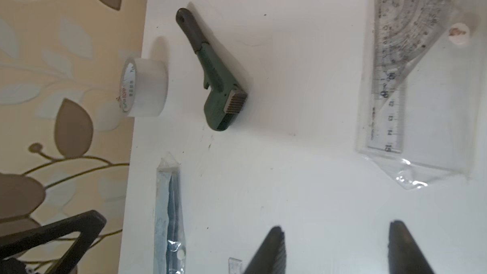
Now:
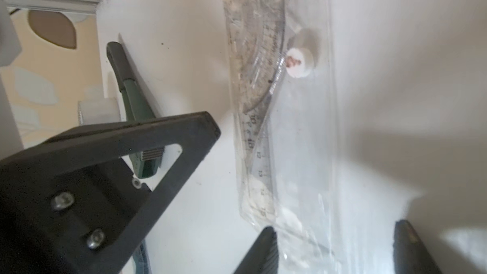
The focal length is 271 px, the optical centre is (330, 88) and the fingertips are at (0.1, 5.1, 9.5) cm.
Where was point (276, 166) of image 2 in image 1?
[409, 112]
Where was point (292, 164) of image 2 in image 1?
[429, 109]
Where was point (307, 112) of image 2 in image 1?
[454, 70]
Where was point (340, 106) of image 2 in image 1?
out of view
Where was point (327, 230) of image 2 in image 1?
[460, 156]
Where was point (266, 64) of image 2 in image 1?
[418, 34]
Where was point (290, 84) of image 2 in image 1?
[443, 49]
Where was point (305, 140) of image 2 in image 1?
[447, 91]
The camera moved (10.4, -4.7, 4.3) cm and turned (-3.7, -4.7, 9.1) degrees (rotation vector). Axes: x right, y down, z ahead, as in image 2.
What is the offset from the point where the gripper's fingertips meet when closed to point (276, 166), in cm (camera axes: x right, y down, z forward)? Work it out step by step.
Match in image 1: (409, 112)
Lens distortion: small
Without the rotation = (409, 112) rotated by (3.7, 4.7, -9.1) degrees = (435, 80)
Parallax in x = 435 − 276 = 159 px
Pixels from centre = 435 − 330 = 105 px
Depth = (focal length × move right − pixels from centre × move ahead) ÷ parallax = (271 × 10.4 − 105 × 4.3) ÷ 159 = (2818.4 − 451.5) ÷ 159 = 2366.9 ÷ 159 = 14.9 cm
Right of the camera ≈ -3.0 cm
Down from the camera ≈ 4.0 cm
From the fingertips = (right, down, depth) − fingertips = (-3.0, 4.0, 14.9) − (0.1, 5.1, 9.5) = (-3.1, -1.1, 5.4) cm
Between the fingers? no
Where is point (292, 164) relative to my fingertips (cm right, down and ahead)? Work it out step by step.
Match in image 1: (429, 109)
Lens distortion: small
Without the rotation = (429, 109) rotated by (3.7, 4.7, -9.1) degrees = (456, 74)
Parallax in x = 456 − 292 = 164 px
Pixels from centre = 456 − 330 = 126 px
Depth = (focal length × move right − pixels from centre × move ahead) ÷ parallax = (271 × 10.4 − 126 × 4.3) ÷ 164 = (2818.4 − 541.8) ÷ 164 = 2276.6 ÷ 164 = 13.9 cm
Right of the camera ≈ -1.9 cm
Down from the camera ≈ 3.6 cm
From the fingertips = (right, down, depth) − fingertips = (-1.9, 3.6, 13.9) − (0.1, 5.1, 9.5) = (-2.0, -1.5, 4.4) cm
Between the fingers? no
